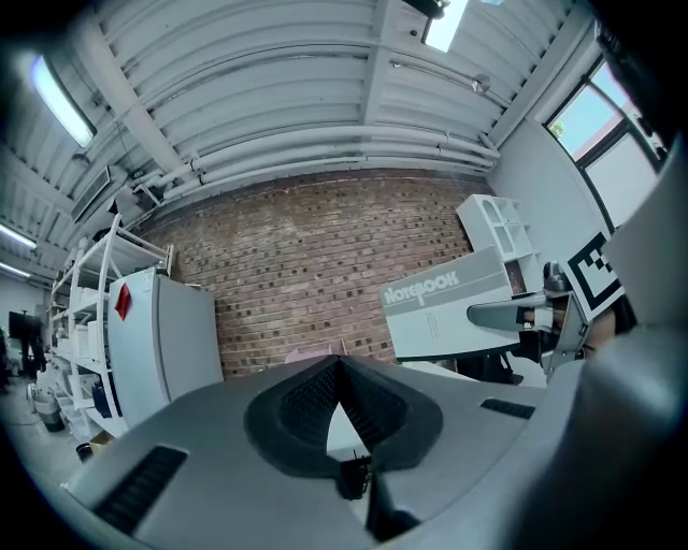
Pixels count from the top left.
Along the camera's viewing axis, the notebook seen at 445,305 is 20.9 cm out.
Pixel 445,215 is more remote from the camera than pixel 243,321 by 39.0 cm.
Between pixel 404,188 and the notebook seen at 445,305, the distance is 163.5 cm.
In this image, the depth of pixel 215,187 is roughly 124.3 cm.
